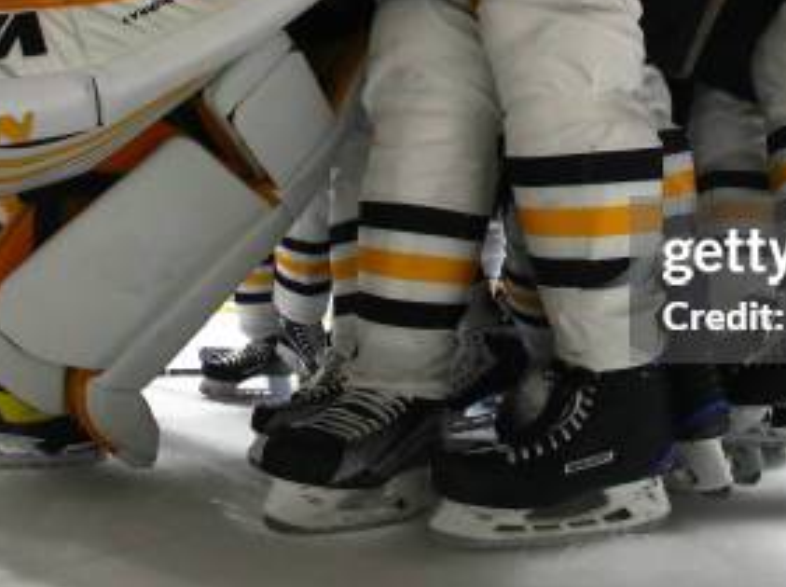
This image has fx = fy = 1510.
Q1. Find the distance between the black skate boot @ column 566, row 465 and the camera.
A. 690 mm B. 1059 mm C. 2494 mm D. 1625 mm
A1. D. 1625 mm

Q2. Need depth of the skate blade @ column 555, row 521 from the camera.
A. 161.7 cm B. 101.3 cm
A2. A. 161.7 cm

